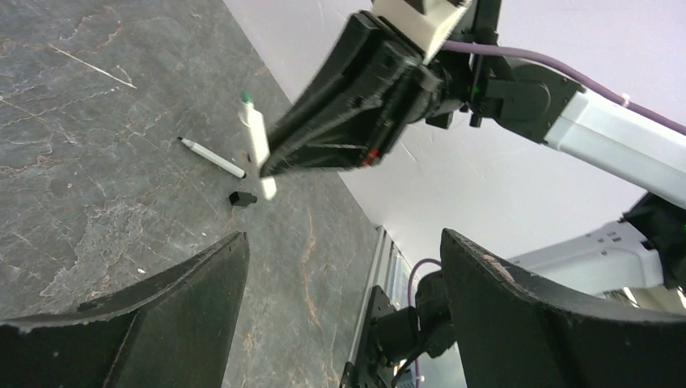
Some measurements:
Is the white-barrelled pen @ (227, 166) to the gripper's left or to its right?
Left
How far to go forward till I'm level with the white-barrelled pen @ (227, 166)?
18.9 cm
